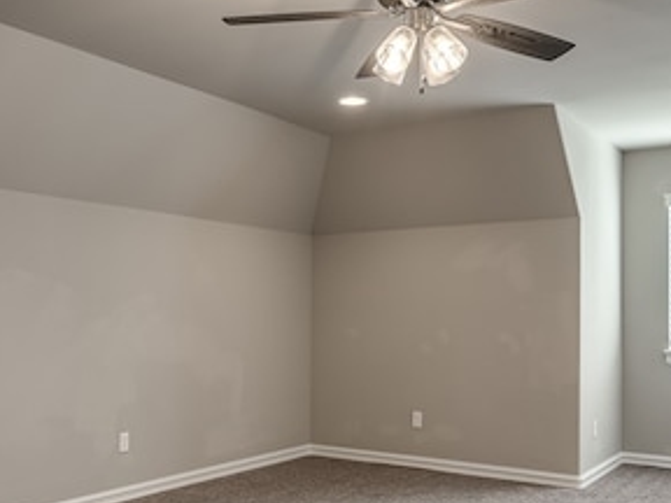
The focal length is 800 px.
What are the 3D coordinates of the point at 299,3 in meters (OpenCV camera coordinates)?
(-0.16, -1.04, 3.54)

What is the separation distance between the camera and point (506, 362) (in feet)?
19.0

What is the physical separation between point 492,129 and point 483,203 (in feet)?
2.10

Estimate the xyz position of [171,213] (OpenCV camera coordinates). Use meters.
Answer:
(-1.12, -0.25, 5.49)

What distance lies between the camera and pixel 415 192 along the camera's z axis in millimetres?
6051

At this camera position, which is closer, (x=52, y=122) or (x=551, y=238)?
(x=52, y=122)

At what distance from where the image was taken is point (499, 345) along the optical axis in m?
5.84

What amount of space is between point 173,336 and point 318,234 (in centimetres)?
183

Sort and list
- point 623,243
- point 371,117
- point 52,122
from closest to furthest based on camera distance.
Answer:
point 52,122, point 371,117, point 623,243

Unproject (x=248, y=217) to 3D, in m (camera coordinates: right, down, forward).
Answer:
(-0.66, -0.24, 6.11)

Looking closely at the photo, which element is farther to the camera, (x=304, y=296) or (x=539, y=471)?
(x=304, y=296)

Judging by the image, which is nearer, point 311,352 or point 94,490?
point 94,490

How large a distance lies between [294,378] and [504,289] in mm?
1880

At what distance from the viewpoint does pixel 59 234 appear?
4707 millimetres

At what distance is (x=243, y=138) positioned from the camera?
17.8 feet

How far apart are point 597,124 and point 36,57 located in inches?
144

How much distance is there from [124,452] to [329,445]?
2.11m

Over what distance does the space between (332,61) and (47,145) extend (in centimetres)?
160

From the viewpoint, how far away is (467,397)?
5.93 meters

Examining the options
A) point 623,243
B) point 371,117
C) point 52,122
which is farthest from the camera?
point 623,243

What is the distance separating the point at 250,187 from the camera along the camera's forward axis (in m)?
5.86

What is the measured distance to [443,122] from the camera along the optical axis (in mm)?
5556

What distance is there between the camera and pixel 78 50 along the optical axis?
4129 mm
